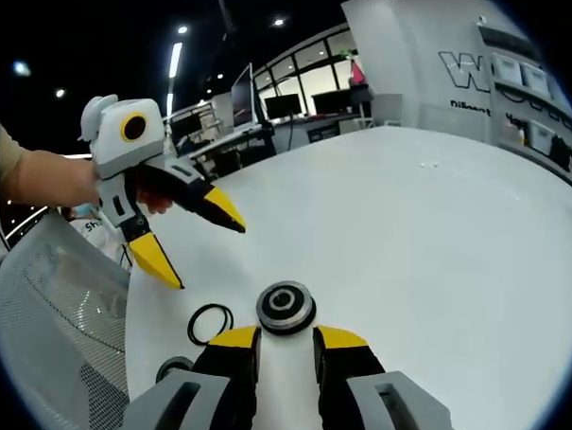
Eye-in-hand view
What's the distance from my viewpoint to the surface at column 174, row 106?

3654 millimetres

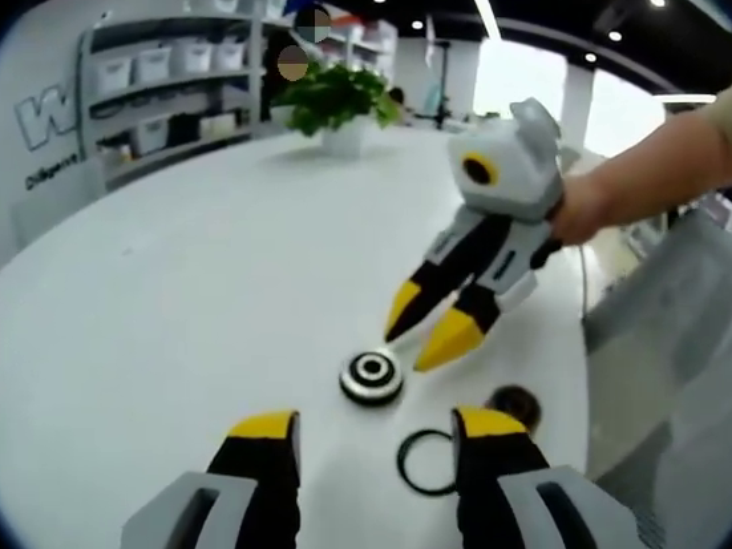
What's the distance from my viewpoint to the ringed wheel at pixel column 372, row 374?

176 millimetres

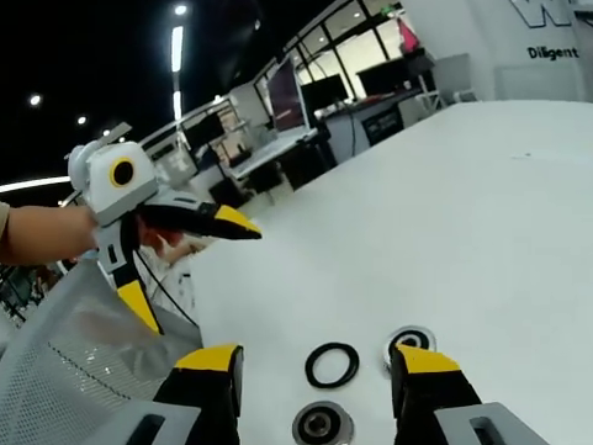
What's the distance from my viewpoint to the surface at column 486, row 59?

1317 millimetres

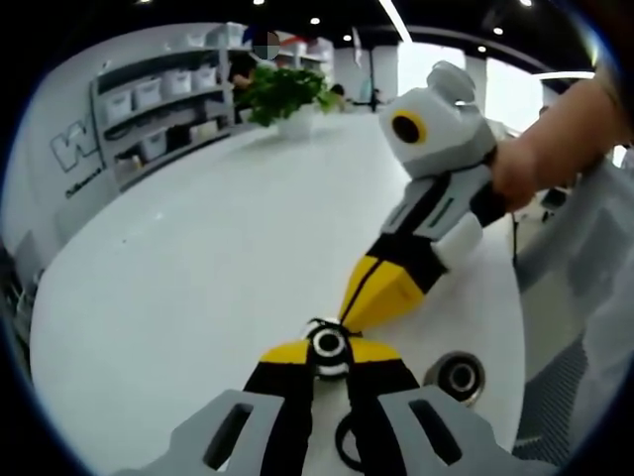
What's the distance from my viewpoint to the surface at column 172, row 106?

1388 millimetres

